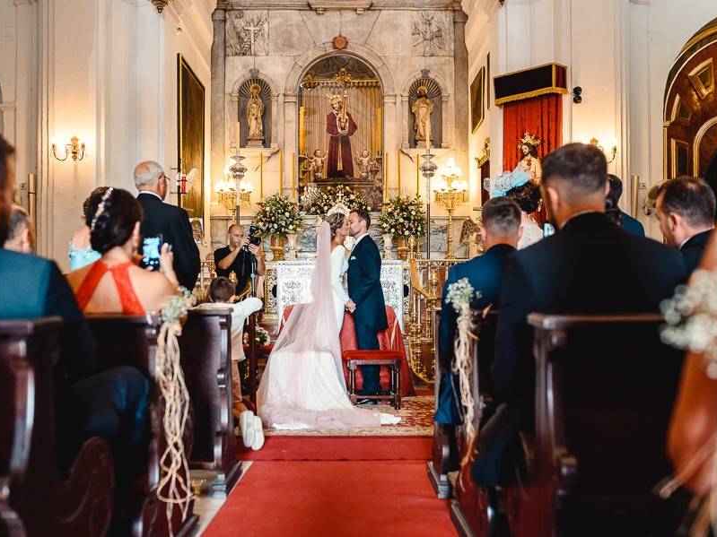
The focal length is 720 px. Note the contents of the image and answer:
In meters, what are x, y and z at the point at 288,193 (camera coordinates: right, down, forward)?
(-1.49, -1.60, 15.39)

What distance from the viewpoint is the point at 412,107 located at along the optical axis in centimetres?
1563

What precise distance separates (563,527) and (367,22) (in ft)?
47.5

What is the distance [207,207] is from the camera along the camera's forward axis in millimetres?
14613

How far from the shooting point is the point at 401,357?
24.3ft

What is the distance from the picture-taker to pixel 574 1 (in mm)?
9856

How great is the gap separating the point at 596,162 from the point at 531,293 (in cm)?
57

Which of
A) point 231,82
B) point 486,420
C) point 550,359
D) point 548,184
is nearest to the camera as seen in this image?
point 550,359

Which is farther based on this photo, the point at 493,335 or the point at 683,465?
the point at 493,335

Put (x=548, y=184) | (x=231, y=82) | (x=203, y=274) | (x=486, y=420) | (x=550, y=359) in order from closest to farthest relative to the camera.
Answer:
(x=550, y=359) → (x=548, y=184) → (x=486, y=420) → (x=203, y=274) → (x=231, y=82)

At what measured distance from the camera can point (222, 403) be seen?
464 centimetres

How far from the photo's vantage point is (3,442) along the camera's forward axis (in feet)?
7.09

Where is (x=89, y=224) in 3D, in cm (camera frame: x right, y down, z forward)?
(-132, -22, 354)

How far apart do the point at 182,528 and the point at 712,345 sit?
9.78 ft

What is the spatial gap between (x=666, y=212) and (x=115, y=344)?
9.70 ft

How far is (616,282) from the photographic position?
2644 millimetres

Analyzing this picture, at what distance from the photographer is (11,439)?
2.16m

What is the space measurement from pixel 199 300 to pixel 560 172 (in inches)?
239

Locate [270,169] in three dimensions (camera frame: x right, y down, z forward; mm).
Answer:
(-1881, -2110, 15460)

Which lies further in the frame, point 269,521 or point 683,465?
point 269,521

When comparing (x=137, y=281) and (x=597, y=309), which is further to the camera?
(x=137, y=281)

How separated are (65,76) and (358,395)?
18.2ft

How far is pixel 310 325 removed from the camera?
717 cm
